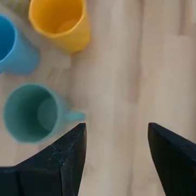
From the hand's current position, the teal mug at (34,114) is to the left.
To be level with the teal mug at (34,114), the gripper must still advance 196 millimetres.
